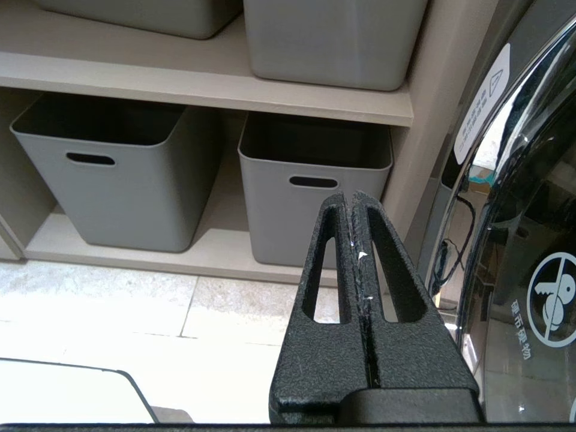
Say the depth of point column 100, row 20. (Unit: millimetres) 665 mm
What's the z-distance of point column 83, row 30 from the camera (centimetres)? 64.4 cm
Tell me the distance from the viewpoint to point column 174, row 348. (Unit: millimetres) 743 mm
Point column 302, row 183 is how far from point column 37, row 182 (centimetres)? 57.2 cm
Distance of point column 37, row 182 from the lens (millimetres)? 838 mm
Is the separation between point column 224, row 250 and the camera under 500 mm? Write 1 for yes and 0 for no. 0
